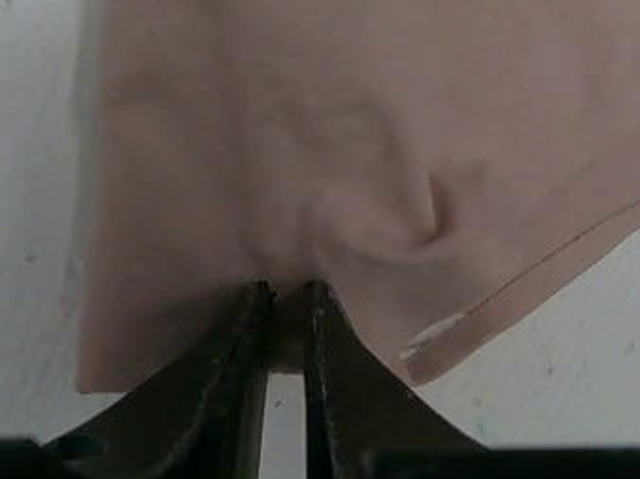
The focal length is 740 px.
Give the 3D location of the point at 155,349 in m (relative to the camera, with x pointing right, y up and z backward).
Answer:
(-0.032, -0.022, -0.148)

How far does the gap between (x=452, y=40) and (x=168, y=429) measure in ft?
0.322

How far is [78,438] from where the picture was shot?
0.076 meters

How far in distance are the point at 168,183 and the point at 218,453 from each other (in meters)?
0.065

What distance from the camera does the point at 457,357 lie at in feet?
0.558

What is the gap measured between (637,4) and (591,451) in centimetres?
14.6

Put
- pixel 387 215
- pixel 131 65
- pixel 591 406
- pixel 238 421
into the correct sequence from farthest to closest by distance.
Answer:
pixel 591 406 > pixel 387 215 > pixel 131 65 > pixel 238 421

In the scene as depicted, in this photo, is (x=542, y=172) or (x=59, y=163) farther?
(x=542, y=172)

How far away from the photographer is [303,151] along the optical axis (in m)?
0.142

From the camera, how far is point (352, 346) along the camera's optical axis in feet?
0.354

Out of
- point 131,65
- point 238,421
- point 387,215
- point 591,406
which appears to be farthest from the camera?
point 591,406

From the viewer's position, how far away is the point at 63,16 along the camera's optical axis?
0.415 feet

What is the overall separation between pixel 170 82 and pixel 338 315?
5.2 centimetres

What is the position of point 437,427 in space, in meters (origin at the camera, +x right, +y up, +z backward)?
(0.013, -0.020, -0.083)

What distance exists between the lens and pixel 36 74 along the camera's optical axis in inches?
5.04

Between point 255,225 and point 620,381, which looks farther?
point 620,381

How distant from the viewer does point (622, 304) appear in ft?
0.601

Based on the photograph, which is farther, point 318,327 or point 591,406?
point 591,406

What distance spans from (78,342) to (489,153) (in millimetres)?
91

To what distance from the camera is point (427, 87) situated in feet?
0.478

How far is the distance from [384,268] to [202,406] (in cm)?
7.2

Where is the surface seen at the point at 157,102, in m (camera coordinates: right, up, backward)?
(-0.030, 0.025, -0.133)

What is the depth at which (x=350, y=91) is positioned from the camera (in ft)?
0.458
